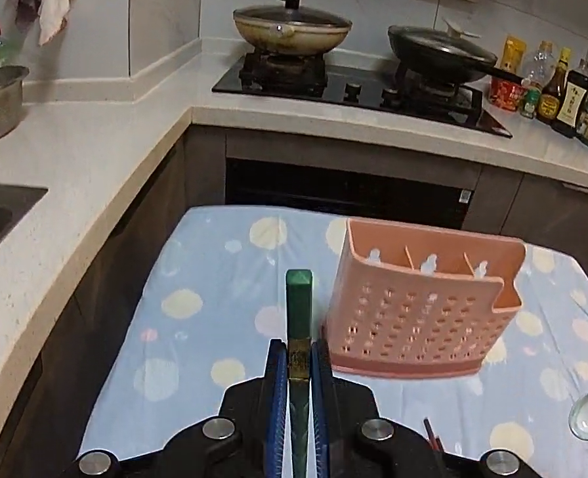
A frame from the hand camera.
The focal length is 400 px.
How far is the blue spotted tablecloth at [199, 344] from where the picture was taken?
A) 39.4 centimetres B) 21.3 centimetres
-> A
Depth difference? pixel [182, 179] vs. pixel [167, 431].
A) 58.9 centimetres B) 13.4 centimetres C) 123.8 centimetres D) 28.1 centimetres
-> A
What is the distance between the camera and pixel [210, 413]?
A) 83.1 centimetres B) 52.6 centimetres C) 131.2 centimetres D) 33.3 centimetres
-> D
